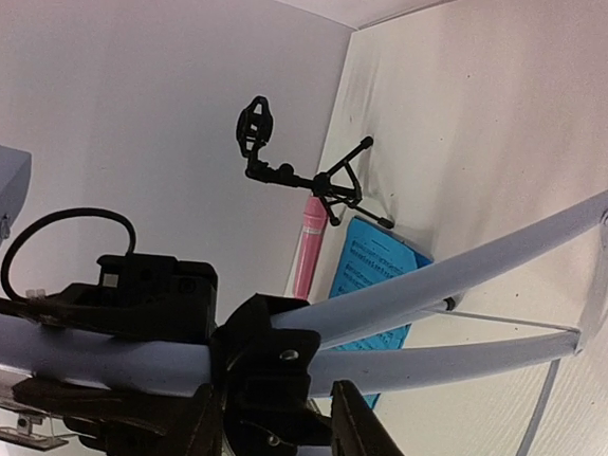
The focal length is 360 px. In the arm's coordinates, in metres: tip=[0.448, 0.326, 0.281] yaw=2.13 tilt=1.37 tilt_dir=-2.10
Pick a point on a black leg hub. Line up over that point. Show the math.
Black leg hub: at (265, 372)
Where the gripper would land: (295, 399)
Offset right in the image ≈ -0.003 m
Offset up in the image ≈ 0.009 m
Image right, in the arm's axes = (cos(yaw), sin(yaw)) = (cos(2.13), sin(2.13)) = (-0.531, 0.848)
Image up, in the arm's axes = (-sin(yaw), cos(yaw)) = (-0.848, -0.531)
Move = offset right · image right + offset up · image up = -0.003 · (-0.531, 0.848) + 0.009 · (-0.848, -0.531) = (-0.006, -0.007) m
New position = tip + move = (0.448, 0.326) + (-0.006, -0.007) = (0.442, 0.319) m
Distance to move = √((-0.006)² + (-0.007)²) = 0.009 m
Lined up to begin with (within 0.02 m)? 0.009 < 0.02, so yes
